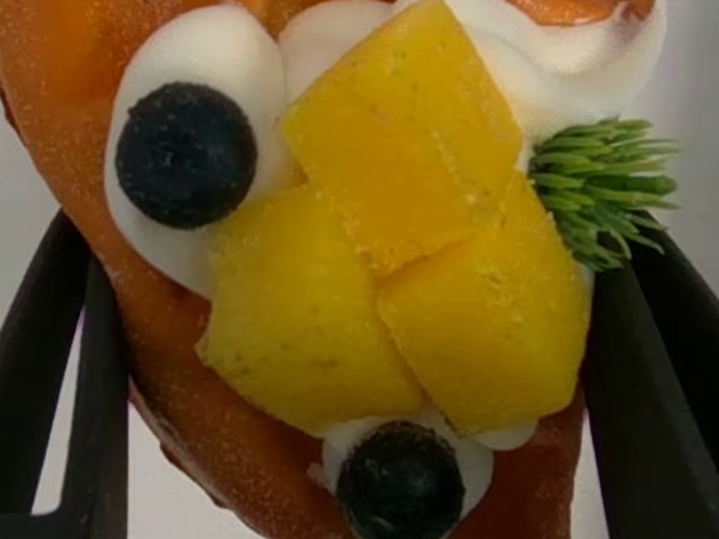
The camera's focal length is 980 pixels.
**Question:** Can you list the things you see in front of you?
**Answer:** Brown pastry, white cream, yellow fruit chunks, two dark berries, green sprig, black gripper fingers

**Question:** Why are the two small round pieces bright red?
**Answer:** They aren't red; they're dark blue or nearly black.

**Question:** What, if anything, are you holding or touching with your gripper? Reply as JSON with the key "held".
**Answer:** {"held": "pastry with toppings"}

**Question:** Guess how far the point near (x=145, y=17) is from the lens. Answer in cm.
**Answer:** 10.8

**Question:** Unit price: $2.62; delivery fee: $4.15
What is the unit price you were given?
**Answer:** $2.62

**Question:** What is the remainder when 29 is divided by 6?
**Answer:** 5

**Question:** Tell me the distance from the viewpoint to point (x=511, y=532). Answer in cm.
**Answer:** 12.0

